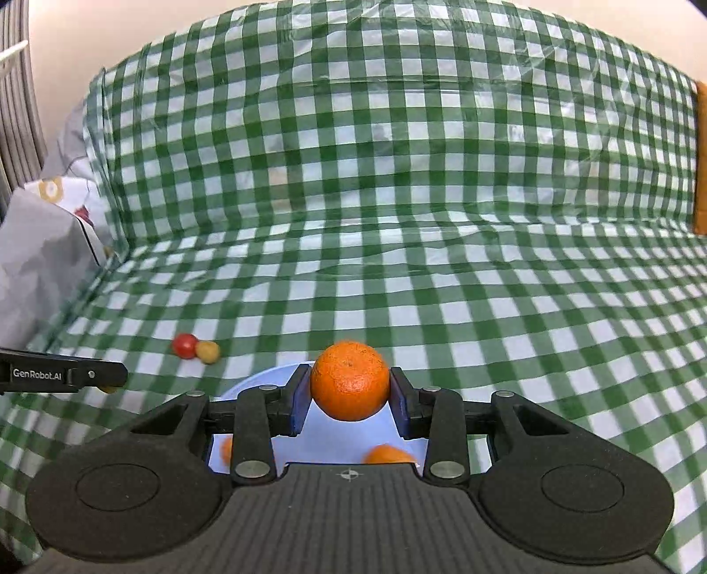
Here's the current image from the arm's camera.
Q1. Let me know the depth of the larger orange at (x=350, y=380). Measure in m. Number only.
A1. 0.119

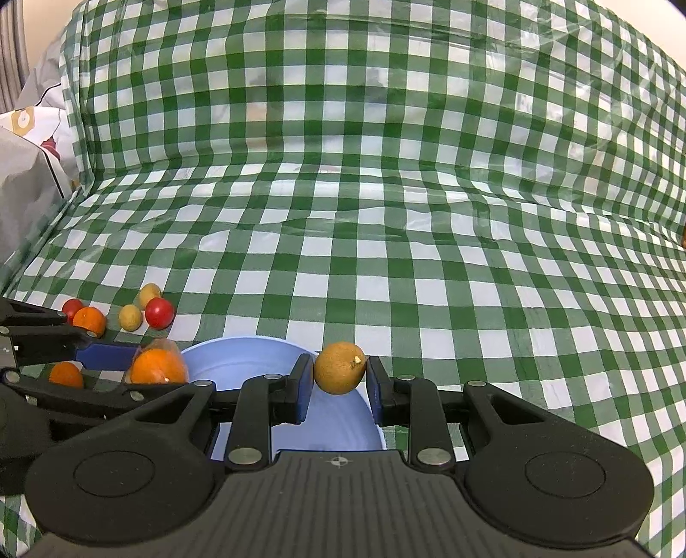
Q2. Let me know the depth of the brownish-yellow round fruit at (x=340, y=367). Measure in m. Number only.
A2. 0.134

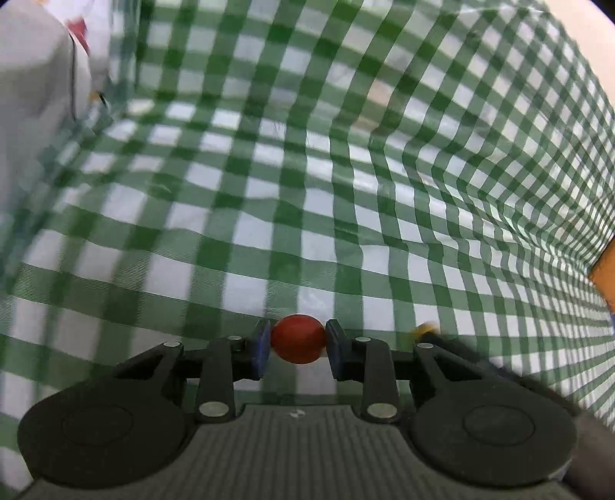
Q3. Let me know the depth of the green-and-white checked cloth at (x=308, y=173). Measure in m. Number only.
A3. 0.314

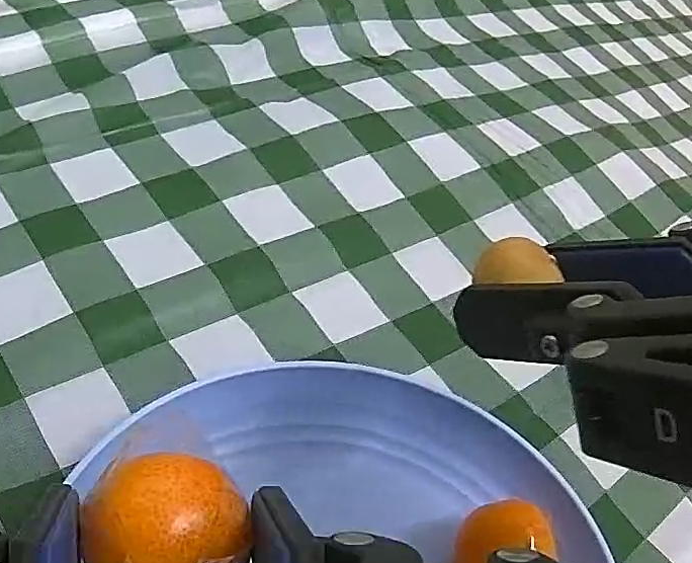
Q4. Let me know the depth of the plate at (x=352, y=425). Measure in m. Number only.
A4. 0.272

